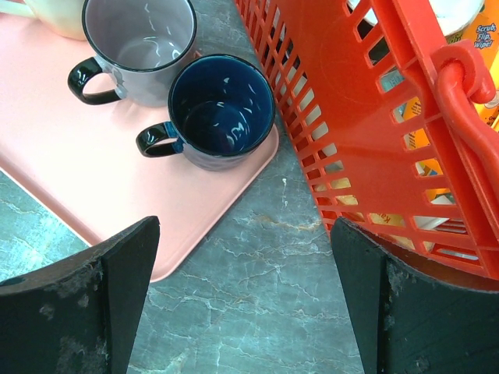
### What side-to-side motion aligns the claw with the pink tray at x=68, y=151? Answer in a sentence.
The arm's lateral step to align the jaws with the pink tray is 17.6cm to the left.

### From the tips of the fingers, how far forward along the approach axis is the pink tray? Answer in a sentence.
Depth-wise, along the approach, the pink tray lies in front of the fingers by 14.1cm.

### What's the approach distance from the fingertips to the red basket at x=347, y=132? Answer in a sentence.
To be level with the red basket, the gripper must still advance 8.3cm.

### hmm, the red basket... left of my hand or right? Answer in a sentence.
The red basket is positioned to the gripper's right.

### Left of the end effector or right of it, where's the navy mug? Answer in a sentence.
Horizontally, the navy mug is offset from the gripper to the left.

